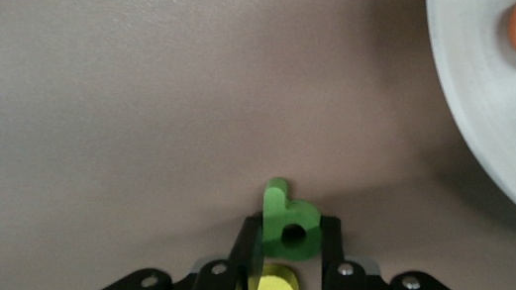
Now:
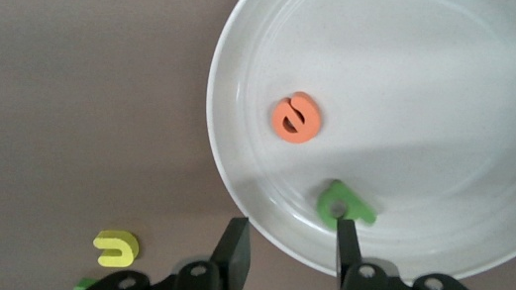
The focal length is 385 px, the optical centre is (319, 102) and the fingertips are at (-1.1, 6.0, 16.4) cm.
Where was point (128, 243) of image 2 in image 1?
[287, 282]
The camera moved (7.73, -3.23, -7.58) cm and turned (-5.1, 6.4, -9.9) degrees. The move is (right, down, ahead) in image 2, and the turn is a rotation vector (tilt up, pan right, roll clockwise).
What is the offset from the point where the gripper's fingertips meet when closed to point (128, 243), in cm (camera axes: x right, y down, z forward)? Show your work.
In image 1: (287, 282)
Lens distortion: small
With the camera's turn undone = (287, 282) rotated by (5.1, -6.4, 9.9) degrees = (218, 233)
Disparity in x = 218 - 128 = 90 px
Pixels from centre = 218 - 319 = -101 px
Depth = (focal length * move right - pixels from centre * move ahead) / disparity = (385 * 7.73 - (-101) * (-7.58)) / 90 = (2976.05 - 765.58) / 90 = 2210.47 / 90 = 24.6 cm
Right of the camera: about -12.4 cm
Down from the camera: about 9.2 cm
From the fingertips = (right, down, depth) - fingertips = (-12.4, 9.2, 24.6) - (-1.1, 6.0, 16.4) = (-11.3, 3.2, 8.2) cm
Between the fingers? no
